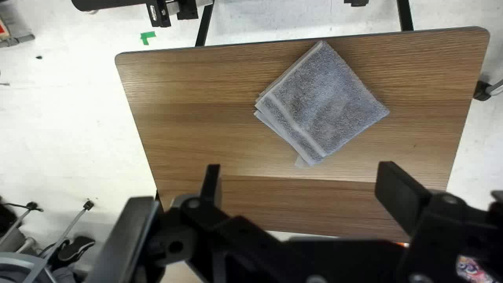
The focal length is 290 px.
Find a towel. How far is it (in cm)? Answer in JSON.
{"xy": [330, 102], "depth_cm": 49.1}
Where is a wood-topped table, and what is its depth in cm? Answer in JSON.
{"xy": [188, 129], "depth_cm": 62.1}
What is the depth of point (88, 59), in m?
1.393
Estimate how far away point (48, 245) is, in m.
2.465
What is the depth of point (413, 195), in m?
0.127
